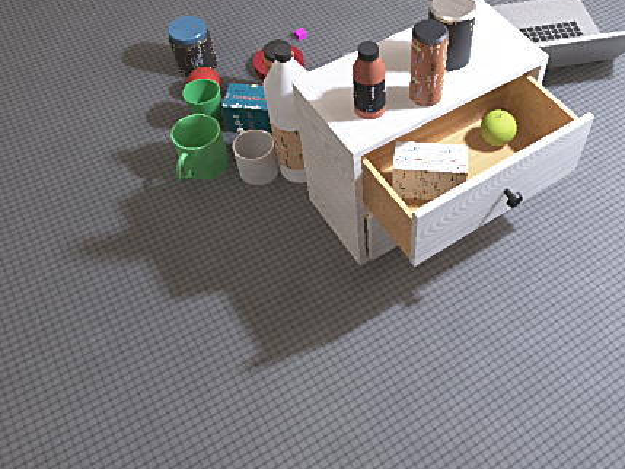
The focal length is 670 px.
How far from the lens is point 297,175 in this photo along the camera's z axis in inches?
53.13

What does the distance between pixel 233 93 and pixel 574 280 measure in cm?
78.2

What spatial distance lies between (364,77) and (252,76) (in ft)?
2.14

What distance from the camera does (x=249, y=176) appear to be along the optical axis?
135.6cm

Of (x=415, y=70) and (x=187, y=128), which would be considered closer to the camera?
(x=415, y=70)

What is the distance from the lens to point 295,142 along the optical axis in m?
1.26

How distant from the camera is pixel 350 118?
102.2 cm

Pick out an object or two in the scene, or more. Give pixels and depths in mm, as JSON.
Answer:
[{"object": "can", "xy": [458, 22], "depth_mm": 973}, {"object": "cup", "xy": [204, 93], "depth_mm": 1456}, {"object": "mug", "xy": [255, 149], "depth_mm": 1398}]

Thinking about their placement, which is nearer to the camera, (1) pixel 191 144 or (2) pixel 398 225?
(2) pixel 398 225

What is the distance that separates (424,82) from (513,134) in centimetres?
24.4

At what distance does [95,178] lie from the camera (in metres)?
1.42

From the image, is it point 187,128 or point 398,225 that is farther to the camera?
point 187,128

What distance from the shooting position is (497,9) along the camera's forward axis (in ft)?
5.26

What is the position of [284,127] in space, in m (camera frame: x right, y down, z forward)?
(-0.049, -0.197, 1.234)

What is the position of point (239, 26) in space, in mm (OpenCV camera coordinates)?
(-176, -509, 1649)

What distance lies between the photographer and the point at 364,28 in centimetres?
161.6

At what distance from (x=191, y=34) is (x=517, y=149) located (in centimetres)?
75.4

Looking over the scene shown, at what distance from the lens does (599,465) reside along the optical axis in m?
1.01
